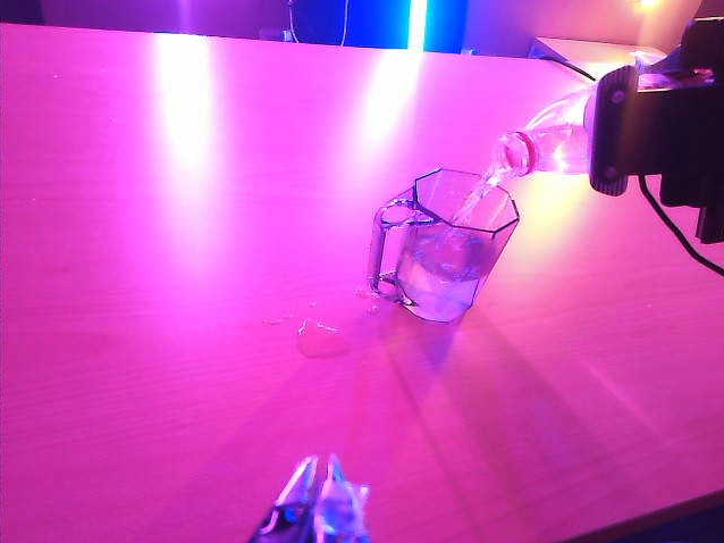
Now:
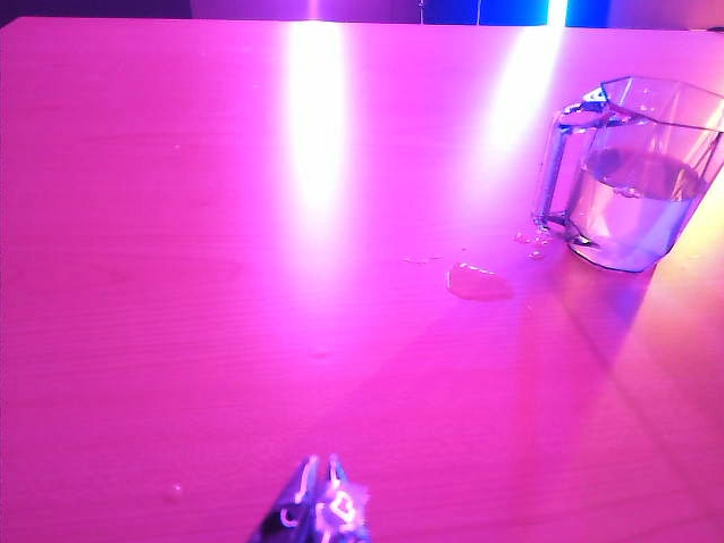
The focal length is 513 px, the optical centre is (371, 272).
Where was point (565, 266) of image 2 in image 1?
[395, 319]
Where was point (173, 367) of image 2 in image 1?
[45, 451]
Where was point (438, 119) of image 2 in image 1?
[299, 162]
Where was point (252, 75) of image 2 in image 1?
[112, 105]
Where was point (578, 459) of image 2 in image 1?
[386, 495]
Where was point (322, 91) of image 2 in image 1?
[187, 127]
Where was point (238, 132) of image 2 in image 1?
[99, 179]
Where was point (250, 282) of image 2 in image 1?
[115, 355]
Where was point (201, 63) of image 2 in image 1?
[56, 88]
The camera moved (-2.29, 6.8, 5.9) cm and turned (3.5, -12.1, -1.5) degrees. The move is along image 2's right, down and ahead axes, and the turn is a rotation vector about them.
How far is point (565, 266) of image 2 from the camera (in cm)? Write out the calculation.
In image 1: (395, 319)
Lens distortion: small
Corrected for the turn = (395, 319) rotated by (-3.5, 12.1, 1.5) degrees = (505, 355)
Disparity in y = 355 − 266 = 89 px
Pixels from centre = 355 − 272 = 83 px
Depth = (focal length × move down − pixels from centre × move ahead) ÷ disparity = (513 × 6.8 − 83 × 5.9) ÷ 89 = (3488.4 − 489.7) ÷ 89 = 2998.7 ÷ 89 = 33.7 cm
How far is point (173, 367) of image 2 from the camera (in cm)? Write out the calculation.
In image 1: (45, 451)
Lens distortion: small
Corrected for the turn = (45, 451) rotated by (-3.5, 12.1, 1.5) degrees = (171, 460)
Disparity in y = 460 − 367 = 93 px
Pixels from centre = 460 − 272 = 188 px
Depth = (focal length × move down − pixels from centre × move ahead) ÷ disparity = (513 × 6.8 − 188 × 5.9) ÷ 93 = (3488.4 − 1109.2) ÷ 93 = 2379.2 ÷ 93 = 25.6 cm
